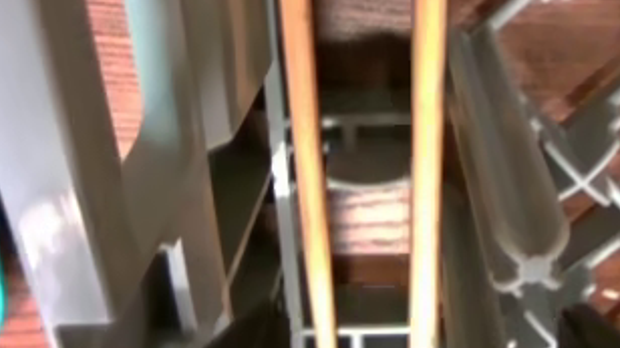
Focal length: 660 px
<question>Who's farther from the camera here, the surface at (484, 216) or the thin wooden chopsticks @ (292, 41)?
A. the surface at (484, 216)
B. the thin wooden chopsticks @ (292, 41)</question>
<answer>B.</answer>
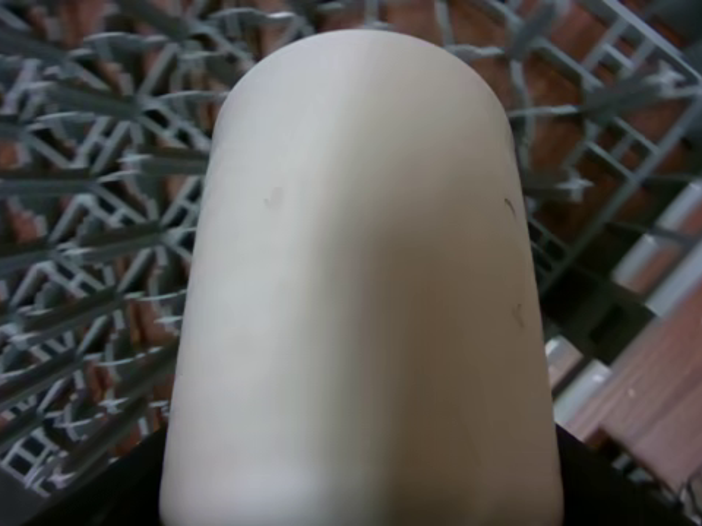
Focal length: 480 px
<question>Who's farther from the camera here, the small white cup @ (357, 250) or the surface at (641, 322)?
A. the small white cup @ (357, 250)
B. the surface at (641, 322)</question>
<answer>B.</answer>
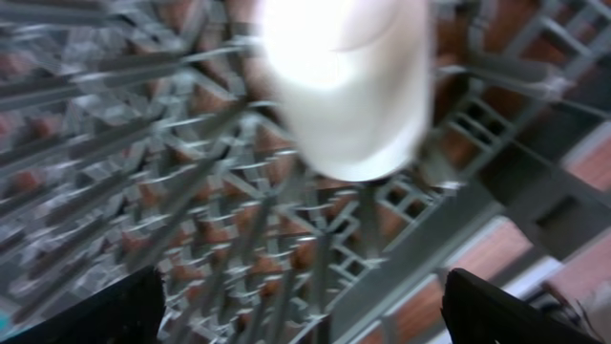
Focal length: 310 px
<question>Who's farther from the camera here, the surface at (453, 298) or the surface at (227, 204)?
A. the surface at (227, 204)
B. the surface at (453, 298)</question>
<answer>A.</answer>
